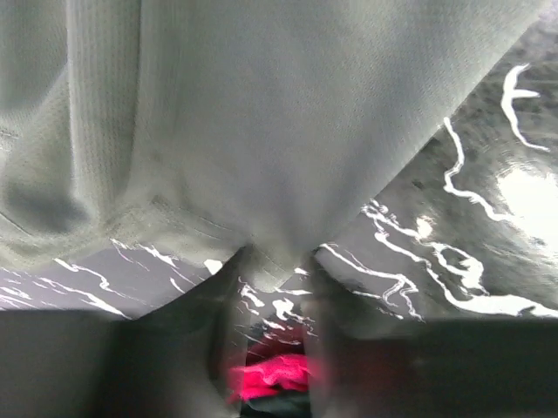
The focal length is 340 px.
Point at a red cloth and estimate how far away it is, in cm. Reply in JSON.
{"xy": [285, 372], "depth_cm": 22.0}
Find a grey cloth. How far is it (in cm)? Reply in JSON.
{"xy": [202, 130], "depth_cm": 10.6}
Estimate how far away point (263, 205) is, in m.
0.12
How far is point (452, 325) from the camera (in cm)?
3.3
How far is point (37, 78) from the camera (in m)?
0.10
